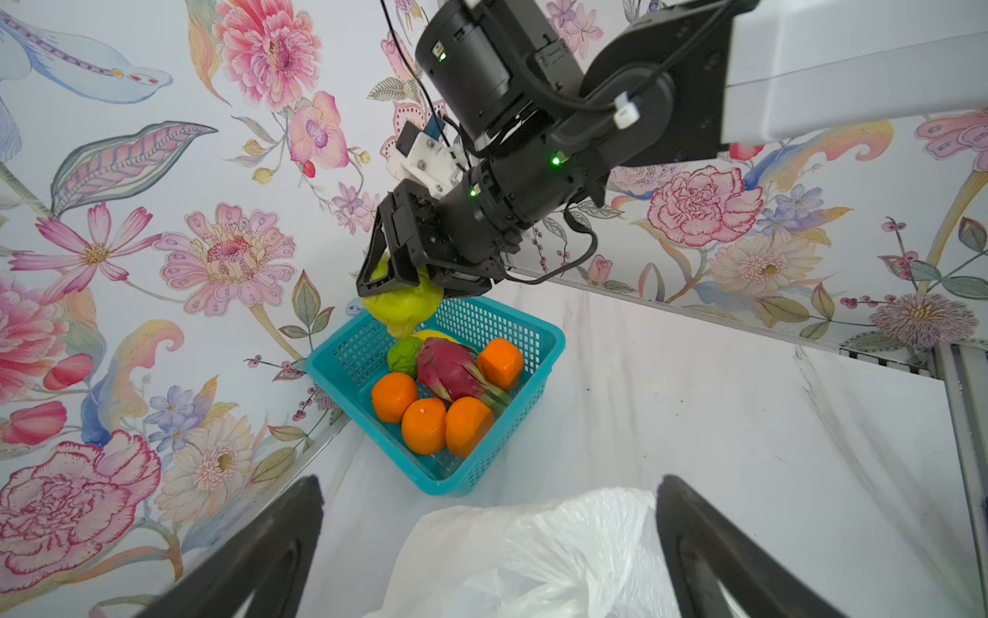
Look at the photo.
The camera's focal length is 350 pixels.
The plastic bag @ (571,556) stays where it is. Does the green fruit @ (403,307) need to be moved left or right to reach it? right
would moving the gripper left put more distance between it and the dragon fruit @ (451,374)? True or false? false
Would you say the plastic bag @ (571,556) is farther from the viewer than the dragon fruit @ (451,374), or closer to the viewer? closer
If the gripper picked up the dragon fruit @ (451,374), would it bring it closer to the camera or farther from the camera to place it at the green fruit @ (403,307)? closer
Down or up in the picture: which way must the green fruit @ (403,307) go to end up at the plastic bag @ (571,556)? down
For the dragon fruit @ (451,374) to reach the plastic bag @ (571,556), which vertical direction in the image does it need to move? down
